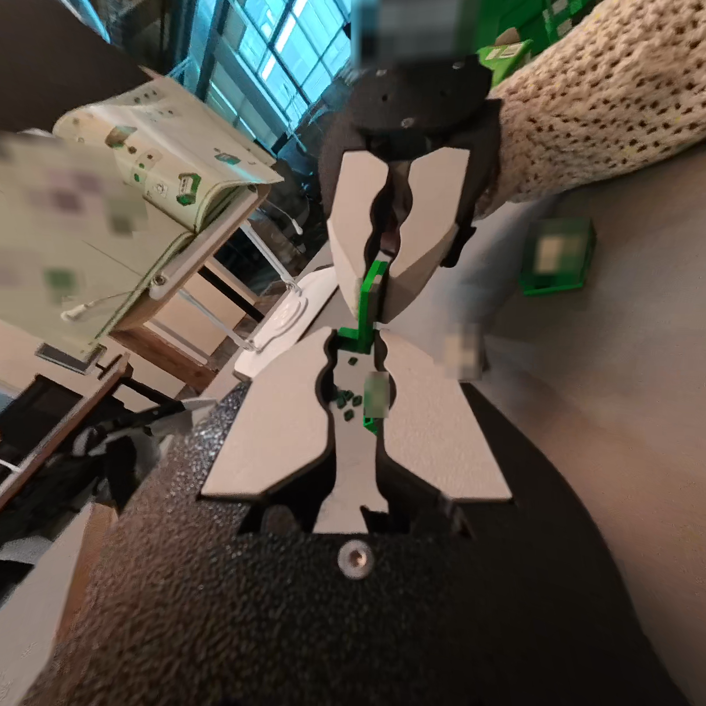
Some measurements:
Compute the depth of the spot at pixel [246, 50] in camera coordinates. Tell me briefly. The distance between the lens and the spot at pixel [246, 50] is 450.0 centimeters.
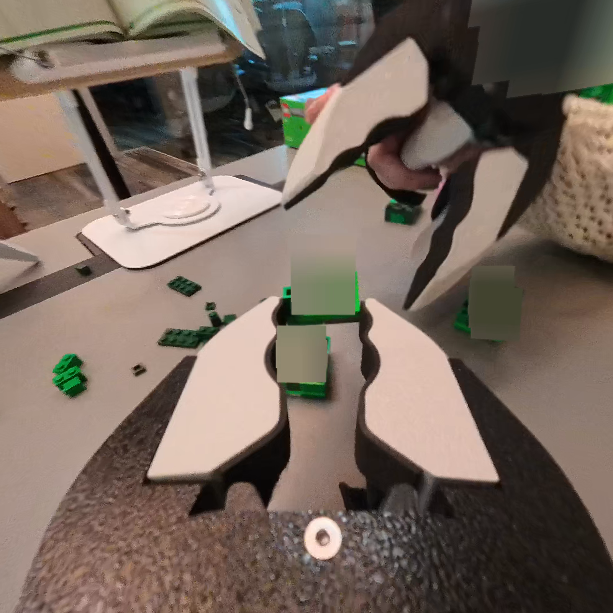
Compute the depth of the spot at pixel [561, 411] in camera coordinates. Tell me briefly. The distance between the lens and the spot at pixel [561, 411] is 17.3 centimeters.
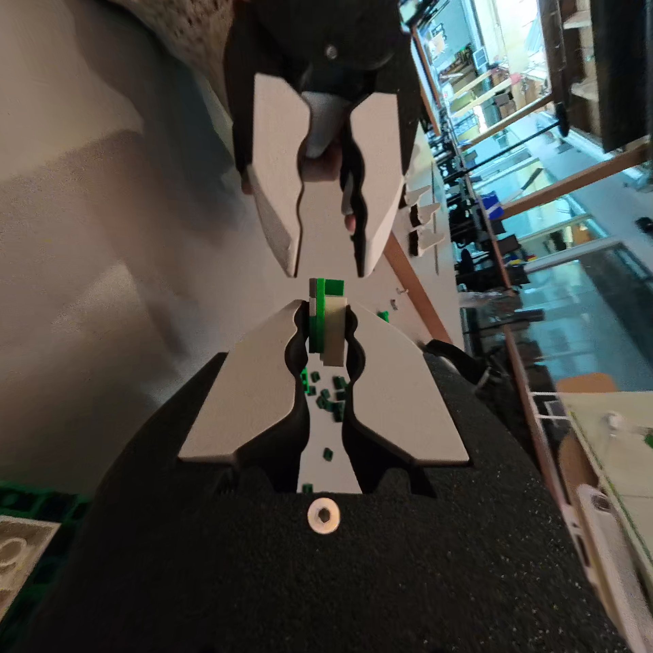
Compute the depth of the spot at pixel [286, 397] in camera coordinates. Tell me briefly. The distance between the lens and the spot at pixel [286, 397] is 7.7 centimeters.
